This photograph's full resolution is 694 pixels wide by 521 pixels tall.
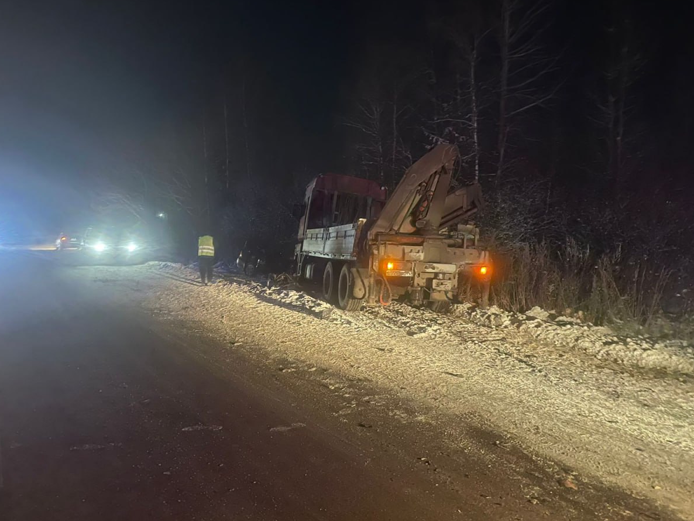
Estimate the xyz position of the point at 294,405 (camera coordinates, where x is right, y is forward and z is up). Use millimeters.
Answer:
(-583, 5506, -1617)

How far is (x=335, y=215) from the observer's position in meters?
15.8

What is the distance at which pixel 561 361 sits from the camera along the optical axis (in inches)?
296

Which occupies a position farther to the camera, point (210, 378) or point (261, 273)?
point (261, 273)

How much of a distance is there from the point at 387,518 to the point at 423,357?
416cm

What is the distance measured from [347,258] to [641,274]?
6.69 meters

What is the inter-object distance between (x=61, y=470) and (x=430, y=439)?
3205mm

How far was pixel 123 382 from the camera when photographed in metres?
6.24

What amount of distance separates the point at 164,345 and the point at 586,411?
20.6 feet

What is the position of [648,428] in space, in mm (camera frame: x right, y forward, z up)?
(3088, 5122, -1727)

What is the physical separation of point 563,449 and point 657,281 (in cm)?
776

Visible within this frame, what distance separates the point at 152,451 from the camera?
14.4 ft

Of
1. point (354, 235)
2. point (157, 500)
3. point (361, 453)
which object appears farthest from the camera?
point (354, 235)

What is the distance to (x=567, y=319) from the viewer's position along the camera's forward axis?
31.9 feet

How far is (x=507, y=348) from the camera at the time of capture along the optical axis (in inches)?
322

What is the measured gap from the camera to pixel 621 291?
1092 centimetres

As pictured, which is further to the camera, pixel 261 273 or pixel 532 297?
pixel 261 273

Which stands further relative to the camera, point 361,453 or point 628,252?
point 628,252

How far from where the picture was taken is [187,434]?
15.6 feet

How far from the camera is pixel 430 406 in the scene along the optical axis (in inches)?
219

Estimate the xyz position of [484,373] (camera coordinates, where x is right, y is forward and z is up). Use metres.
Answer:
(1.88, 6.79, -1.54)

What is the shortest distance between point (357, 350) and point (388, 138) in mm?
17659

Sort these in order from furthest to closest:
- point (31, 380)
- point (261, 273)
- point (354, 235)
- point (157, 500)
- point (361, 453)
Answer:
point (261, 273) → point (354, 235) → point (31, 380) → point (361, 453) → point (157, 500)
